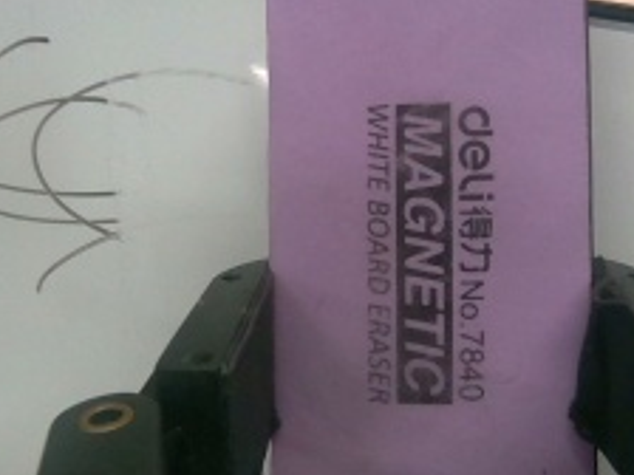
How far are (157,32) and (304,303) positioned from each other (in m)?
0.096

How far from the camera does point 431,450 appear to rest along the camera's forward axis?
9.2 cm

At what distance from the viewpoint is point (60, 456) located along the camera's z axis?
0.062m

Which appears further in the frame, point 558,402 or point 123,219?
point 123,219

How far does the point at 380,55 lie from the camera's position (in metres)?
0.092

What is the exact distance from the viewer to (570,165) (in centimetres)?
8.7

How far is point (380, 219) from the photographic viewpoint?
0.302ft

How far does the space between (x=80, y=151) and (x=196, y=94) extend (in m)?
0.036

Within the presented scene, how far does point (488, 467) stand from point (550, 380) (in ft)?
0.054

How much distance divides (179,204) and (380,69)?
3.05 inches

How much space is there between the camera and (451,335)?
0.091 metres

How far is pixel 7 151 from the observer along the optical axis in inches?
6.86

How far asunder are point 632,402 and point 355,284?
4.2 cm

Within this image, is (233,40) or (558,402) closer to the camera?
(558,402)

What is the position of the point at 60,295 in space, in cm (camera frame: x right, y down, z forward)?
(-6.6, 1.5, 16.6)

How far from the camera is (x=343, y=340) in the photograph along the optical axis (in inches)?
3.70

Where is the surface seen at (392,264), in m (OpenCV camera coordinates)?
(0.011, 0.004, 0.092)

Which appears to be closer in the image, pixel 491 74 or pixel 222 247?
pixel 491 74

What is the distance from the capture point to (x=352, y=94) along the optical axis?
0.093 m

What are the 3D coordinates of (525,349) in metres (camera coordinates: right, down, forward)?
(0.031, 0.017, 0.089)

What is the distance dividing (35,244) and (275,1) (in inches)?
4.19
